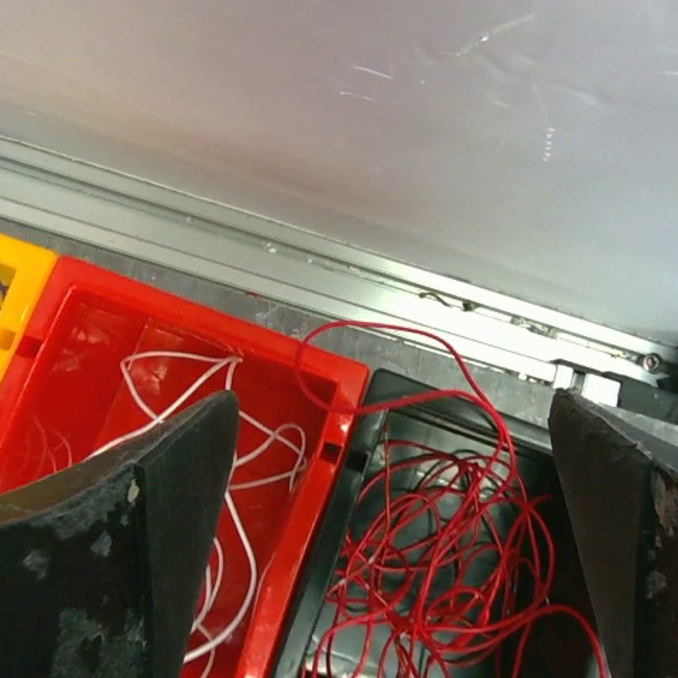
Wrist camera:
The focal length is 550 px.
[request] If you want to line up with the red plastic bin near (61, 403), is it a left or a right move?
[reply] left
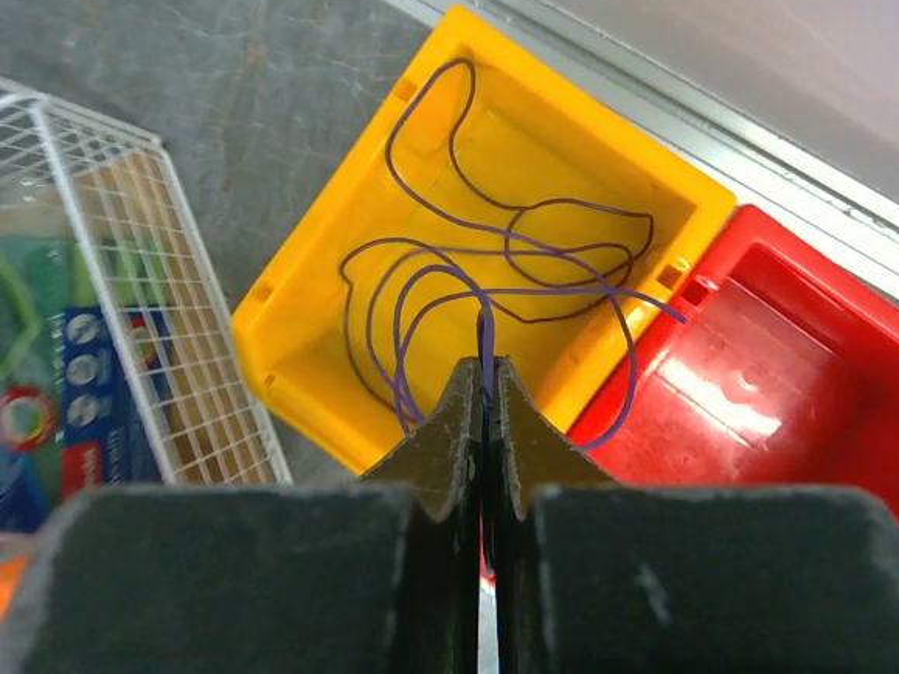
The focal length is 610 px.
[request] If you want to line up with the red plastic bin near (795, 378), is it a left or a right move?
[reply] right
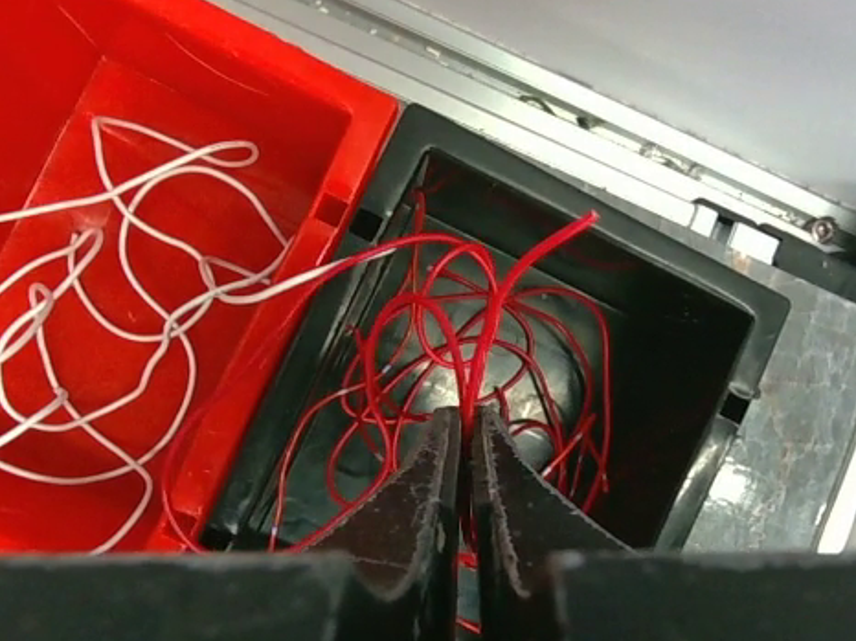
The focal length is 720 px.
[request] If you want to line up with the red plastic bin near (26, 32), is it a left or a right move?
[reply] left
